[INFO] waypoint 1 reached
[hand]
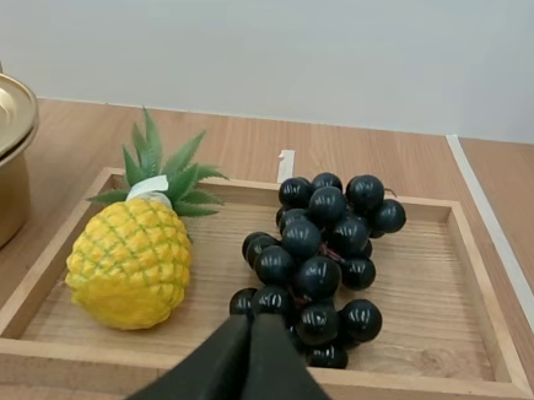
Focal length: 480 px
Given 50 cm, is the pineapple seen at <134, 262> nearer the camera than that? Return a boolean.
True
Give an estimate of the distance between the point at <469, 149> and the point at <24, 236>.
39.3 cm
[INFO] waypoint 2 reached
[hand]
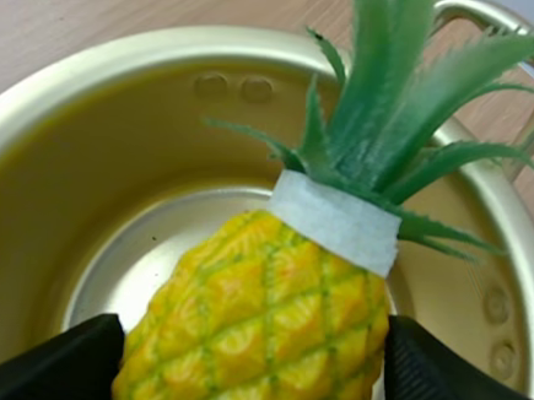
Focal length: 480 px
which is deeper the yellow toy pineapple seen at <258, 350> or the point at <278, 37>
The point at <278, 37>
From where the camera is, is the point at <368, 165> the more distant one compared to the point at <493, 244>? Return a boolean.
False
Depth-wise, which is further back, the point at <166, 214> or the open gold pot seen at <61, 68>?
The point at <166, 214>
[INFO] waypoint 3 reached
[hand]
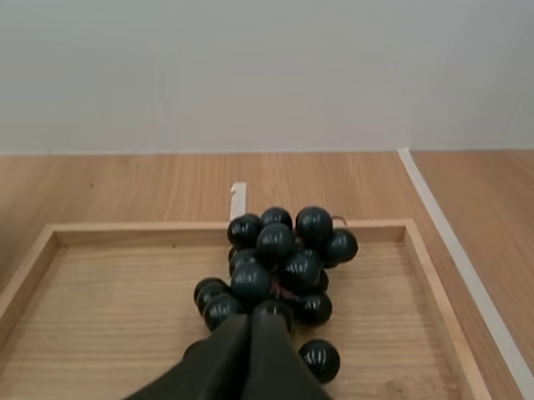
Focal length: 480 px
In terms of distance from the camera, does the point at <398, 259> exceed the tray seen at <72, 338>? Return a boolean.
True
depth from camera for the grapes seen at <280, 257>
26.3 cm
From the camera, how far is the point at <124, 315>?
29.3 cm
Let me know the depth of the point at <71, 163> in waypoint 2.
14.7 cm
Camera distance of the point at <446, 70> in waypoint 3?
44.1 cm
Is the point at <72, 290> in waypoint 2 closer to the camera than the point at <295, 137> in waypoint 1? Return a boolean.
True
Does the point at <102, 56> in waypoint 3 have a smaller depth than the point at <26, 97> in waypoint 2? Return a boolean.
False
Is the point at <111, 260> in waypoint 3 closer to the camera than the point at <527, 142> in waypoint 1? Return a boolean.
True
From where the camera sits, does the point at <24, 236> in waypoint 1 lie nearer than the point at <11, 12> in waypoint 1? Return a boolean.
True
